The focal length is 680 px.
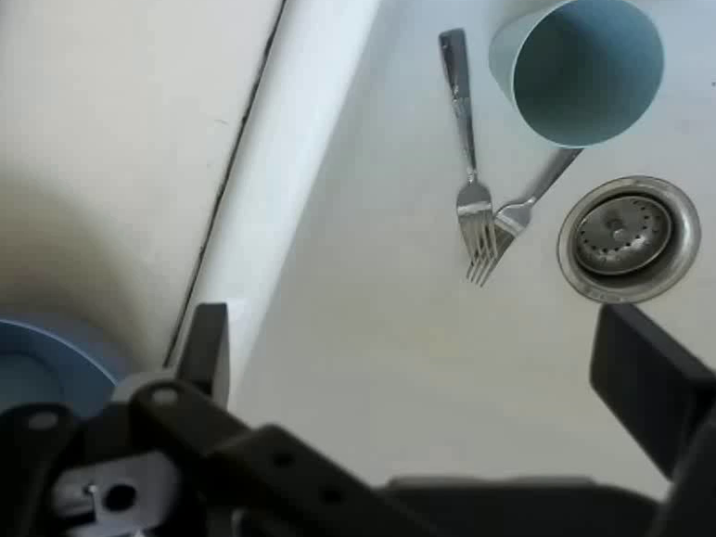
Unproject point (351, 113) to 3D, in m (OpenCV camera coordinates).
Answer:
(-0.006, -0.123, 0.540)

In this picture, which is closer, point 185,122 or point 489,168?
point 185,122

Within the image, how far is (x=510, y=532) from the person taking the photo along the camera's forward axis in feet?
0.30

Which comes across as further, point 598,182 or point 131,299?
point 598,182

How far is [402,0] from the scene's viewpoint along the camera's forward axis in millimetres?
517

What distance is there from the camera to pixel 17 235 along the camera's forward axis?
1.252 feet

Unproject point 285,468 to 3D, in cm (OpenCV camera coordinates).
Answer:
(-1.0, 2.6, 9.0)

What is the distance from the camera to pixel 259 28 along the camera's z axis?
1.143ft

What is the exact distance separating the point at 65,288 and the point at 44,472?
330 mm

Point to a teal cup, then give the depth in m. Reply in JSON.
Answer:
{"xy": [587, 70], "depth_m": 0.534}

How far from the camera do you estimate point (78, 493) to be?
104mm

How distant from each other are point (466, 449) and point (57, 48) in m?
0.49

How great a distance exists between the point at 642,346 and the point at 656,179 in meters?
0.48

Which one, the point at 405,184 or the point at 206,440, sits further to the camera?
the point at 405,184

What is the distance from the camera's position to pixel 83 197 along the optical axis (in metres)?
0.38

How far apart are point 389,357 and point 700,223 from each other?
0.913ft

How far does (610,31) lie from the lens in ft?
1.66

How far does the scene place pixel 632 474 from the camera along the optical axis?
2.165ft
